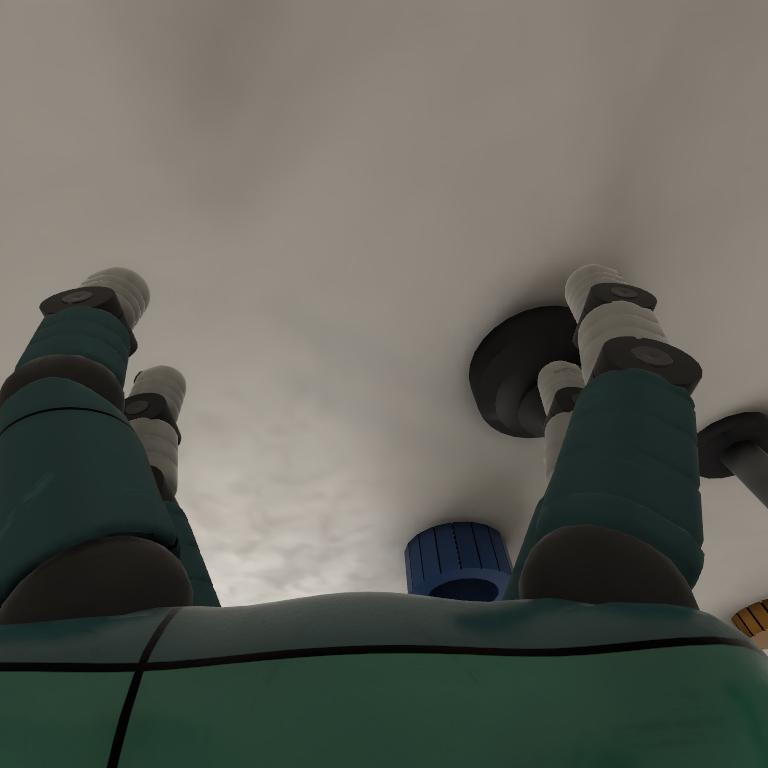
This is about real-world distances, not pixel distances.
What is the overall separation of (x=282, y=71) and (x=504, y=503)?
268 millimetres

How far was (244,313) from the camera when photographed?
17.8 cm

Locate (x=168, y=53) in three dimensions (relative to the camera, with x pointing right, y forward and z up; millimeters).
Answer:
(-69, 122, 105)

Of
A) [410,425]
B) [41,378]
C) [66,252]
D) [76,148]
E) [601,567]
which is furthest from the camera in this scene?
[410,425]

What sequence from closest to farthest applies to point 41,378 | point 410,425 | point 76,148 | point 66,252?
point 41,378
point 76,148
point 66,252
point 410,425

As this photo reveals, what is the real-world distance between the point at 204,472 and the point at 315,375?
0.107 m

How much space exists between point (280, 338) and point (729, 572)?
447mm

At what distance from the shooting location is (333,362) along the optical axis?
0.196 metres

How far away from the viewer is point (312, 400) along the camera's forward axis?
21.1 centimetres

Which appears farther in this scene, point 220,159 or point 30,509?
point 220,159

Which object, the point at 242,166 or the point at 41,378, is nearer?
the point at 41,378

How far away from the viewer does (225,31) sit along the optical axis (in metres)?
0.120

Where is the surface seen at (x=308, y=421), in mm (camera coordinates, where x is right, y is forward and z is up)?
(-43, 220, -21)

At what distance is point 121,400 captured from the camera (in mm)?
79

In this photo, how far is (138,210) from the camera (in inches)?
5.90

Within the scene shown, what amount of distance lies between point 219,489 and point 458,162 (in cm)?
23.2

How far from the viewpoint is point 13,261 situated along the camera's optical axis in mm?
160

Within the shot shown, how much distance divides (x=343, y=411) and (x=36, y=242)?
0.496 feet

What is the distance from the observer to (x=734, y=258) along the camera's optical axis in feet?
0.561

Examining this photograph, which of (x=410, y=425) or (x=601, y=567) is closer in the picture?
(x=601, y=567)

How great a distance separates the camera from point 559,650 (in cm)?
3.2

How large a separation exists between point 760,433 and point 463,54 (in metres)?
0.262

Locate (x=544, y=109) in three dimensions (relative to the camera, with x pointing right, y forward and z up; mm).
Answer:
(56, 135, 97)
